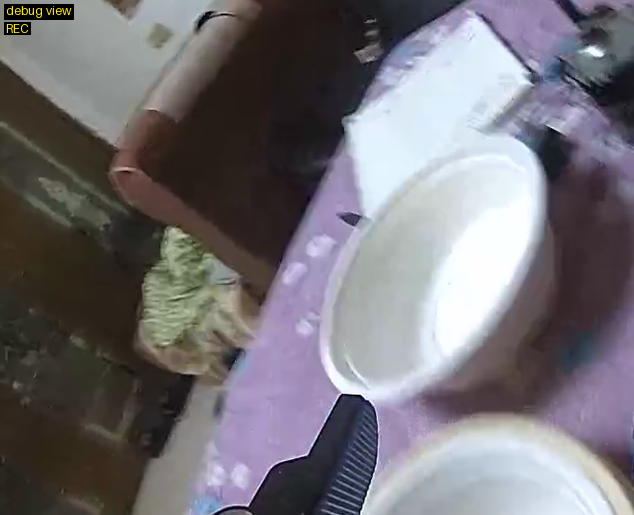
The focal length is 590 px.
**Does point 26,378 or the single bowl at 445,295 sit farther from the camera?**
Point 26,378

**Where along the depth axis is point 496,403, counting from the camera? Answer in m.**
0.3 m

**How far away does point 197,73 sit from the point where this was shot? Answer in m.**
1.4 m

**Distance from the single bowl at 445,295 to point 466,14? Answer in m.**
0.3 m

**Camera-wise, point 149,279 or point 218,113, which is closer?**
Point 218,113

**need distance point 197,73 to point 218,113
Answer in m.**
0.1 m

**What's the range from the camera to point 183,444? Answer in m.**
2.7 m

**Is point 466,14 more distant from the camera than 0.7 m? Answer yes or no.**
No

